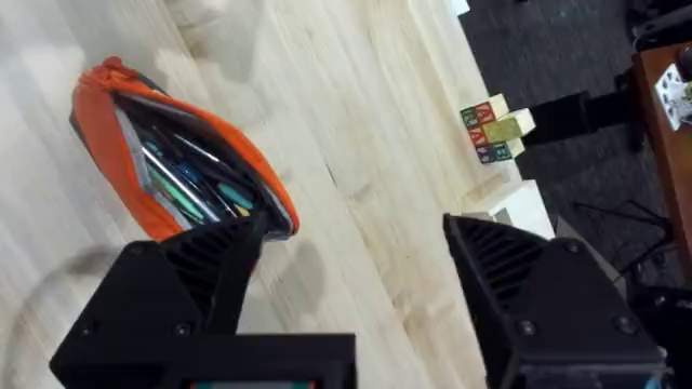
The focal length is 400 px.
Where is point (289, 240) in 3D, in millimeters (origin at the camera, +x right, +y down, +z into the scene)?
(-71, 59, 455)

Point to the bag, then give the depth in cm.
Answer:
(253,173), 35.3 cm

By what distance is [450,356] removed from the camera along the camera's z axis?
0.550m

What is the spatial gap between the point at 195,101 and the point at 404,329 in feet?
1.237

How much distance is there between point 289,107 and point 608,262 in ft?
7.894

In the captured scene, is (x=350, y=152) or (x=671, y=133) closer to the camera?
(x=350, y=152)

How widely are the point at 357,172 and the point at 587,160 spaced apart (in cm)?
221.2

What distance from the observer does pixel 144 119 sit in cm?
35.9

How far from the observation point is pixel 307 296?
1.505 ft

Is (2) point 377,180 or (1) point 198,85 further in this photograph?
(2) point 377,180

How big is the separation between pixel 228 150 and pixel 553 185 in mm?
2083

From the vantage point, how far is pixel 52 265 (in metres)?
0.348

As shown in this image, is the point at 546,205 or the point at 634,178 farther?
the point at 634,178

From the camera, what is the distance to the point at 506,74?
6.587 feet

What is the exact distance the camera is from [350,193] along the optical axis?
19.60 inches

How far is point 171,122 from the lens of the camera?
36.9cm

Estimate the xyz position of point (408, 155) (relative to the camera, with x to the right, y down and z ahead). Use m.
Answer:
(0.079, -0.047, 0.546)

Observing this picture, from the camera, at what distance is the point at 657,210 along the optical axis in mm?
2579

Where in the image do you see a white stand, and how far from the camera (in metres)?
(522, 210), 0.571 metres
